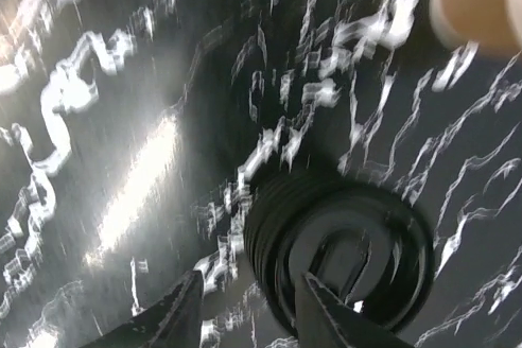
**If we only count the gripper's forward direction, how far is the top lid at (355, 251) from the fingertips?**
5.3 cm

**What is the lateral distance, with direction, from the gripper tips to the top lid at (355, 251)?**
5.8 cm to the right

